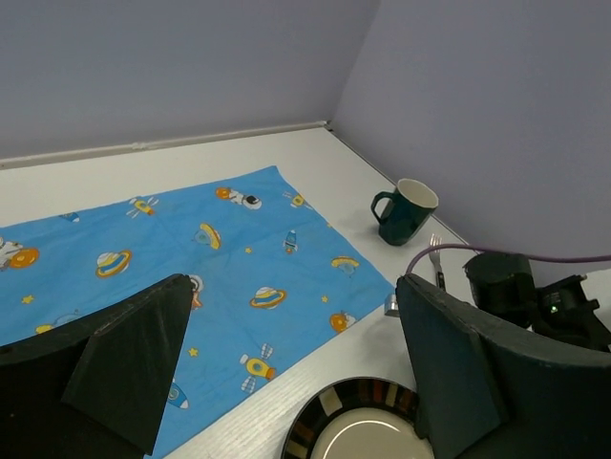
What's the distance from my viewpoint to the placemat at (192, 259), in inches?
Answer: 21.2 in
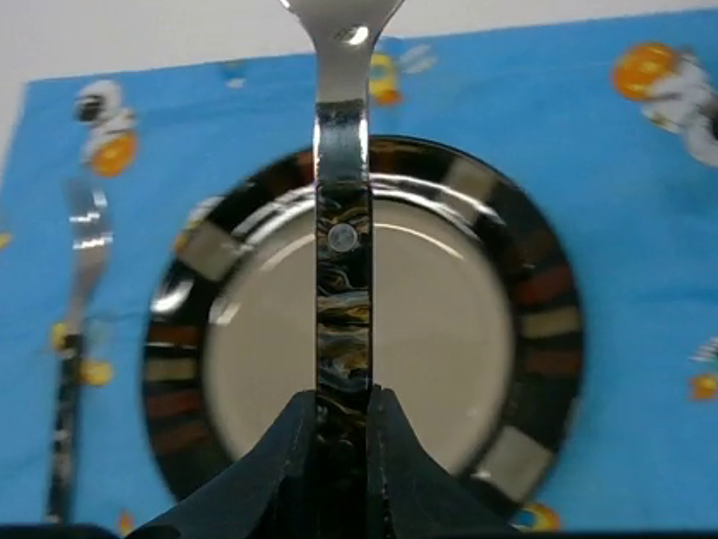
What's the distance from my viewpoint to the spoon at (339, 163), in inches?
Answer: 5.8 in
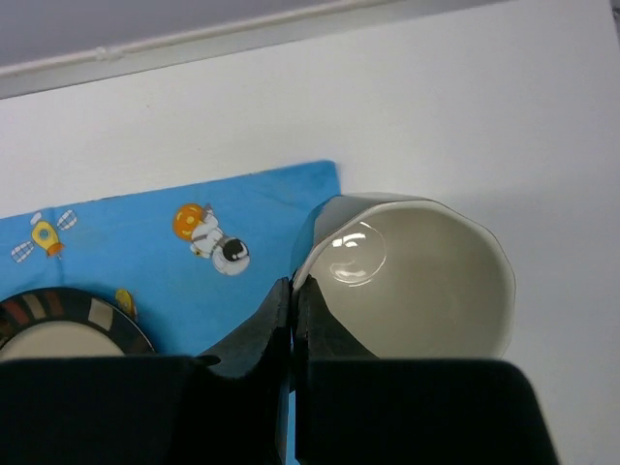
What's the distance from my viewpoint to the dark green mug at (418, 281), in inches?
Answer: 7.5 in
